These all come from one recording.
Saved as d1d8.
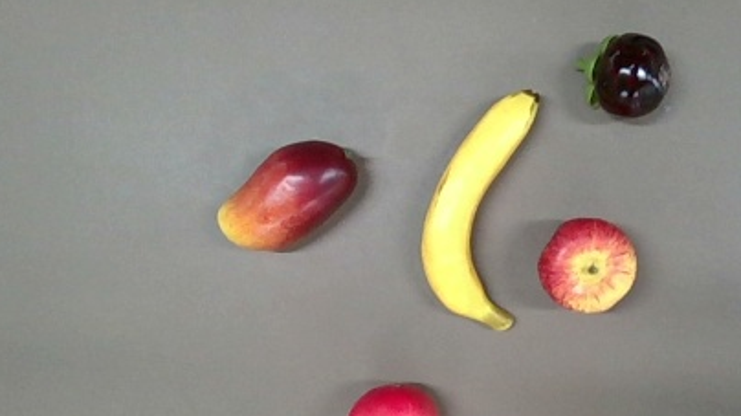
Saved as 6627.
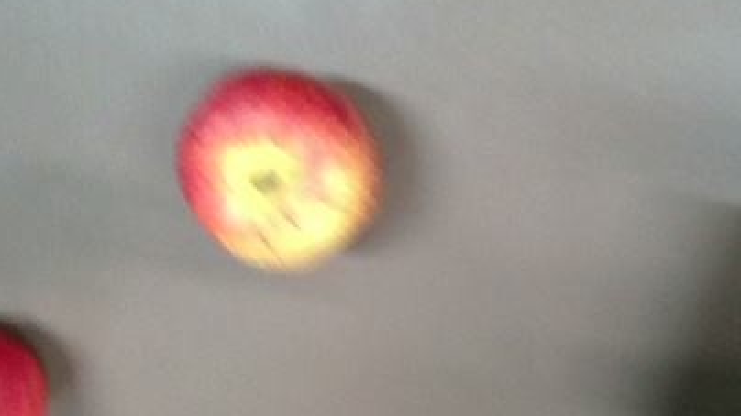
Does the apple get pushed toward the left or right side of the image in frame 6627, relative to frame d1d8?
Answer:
left
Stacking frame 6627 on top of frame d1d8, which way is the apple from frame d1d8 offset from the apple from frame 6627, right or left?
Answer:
right
